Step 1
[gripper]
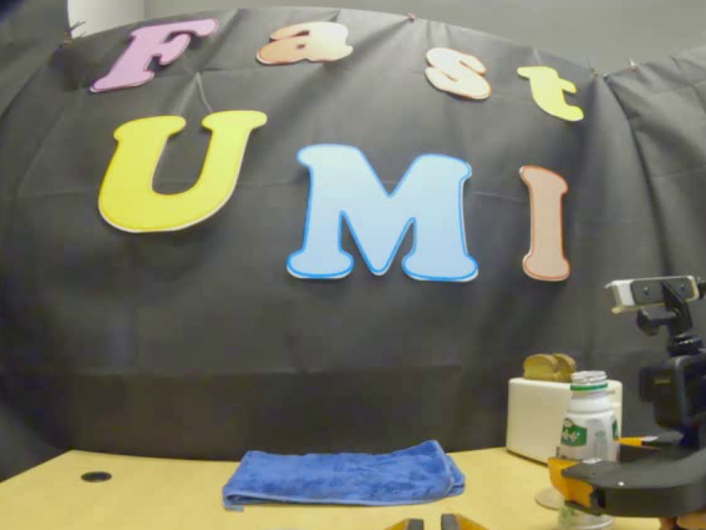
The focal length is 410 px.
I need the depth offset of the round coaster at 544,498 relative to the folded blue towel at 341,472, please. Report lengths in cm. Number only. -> -12.1
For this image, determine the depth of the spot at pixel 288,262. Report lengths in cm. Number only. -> 76.1
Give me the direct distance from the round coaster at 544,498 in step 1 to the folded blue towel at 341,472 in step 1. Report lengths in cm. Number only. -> 31.4
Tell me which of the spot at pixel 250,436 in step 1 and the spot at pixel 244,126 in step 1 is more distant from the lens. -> spot at pixel 244,126 in step 1
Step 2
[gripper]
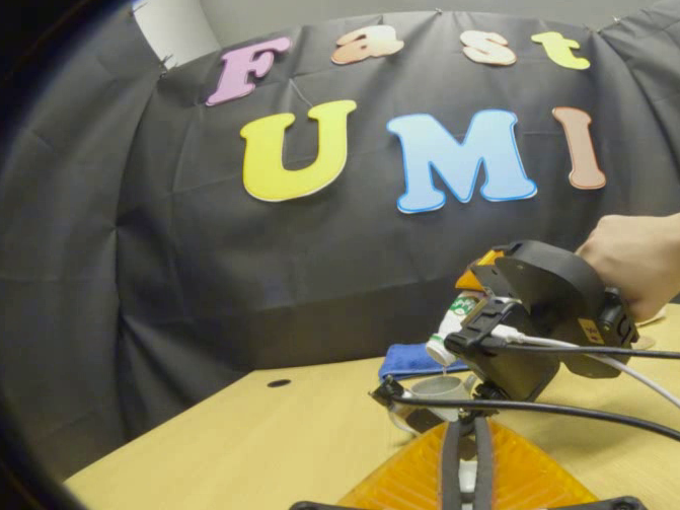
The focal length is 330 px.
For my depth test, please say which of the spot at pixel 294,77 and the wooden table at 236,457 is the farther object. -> spot at pixel 294,77
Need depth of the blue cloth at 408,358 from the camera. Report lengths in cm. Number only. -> 61.8
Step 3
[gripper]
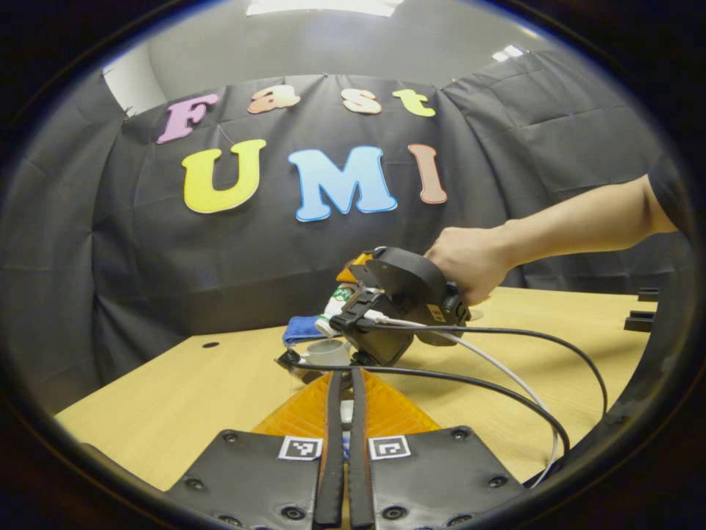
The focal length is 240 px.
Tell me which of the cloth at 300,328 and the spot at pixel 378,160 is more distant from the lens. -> spot at pixel 378,160
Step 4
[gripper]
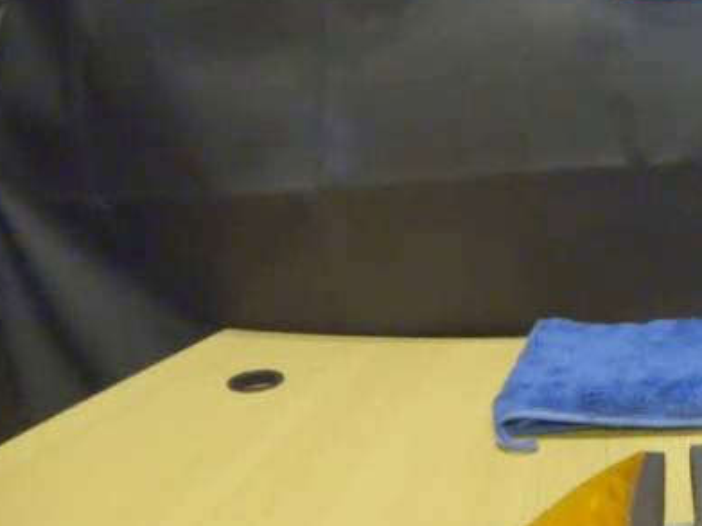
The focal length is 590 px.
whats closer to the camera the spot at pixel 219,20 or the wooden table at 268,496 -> wooden table at 268,496
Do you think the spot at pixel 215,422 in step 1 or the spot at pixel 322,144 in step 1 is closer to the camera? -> spot at pixel 215,422 in step 1
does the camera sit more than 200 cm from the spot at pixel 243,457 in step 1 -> no
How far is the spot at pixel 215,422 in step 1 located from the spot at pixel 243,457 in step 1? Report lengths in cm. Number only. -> 9.4
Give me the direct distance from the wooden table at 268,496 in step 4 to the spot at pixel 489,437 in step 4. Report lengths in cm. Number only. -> 17.0
